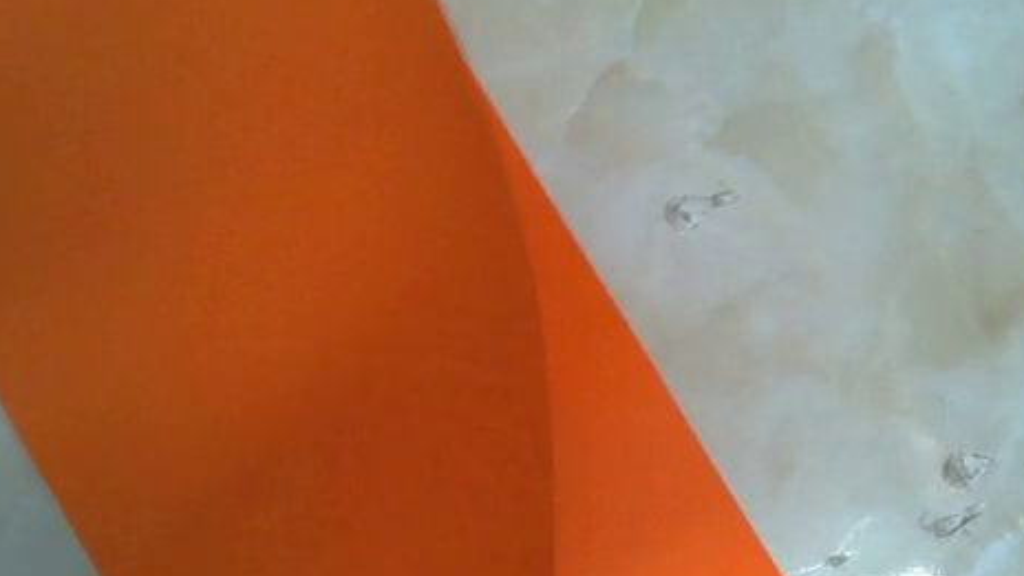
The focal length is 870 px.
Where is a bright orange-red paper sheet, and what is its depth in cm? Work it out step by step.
Location: (356, 438)
Edges: (9, 412), (499, 126)
Apparent size = sqrt((499 - 9)^2 + (412 - 126)^2) = 567 px
Actual size: about 9.8 cm
Distance = focal length * actual size / apparent size = 870 * 9.8 / 567 = 15.0 cm
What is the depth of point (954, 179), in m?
0.169
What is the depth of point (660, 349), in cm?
16.0
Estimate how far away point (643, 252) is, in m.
0.161
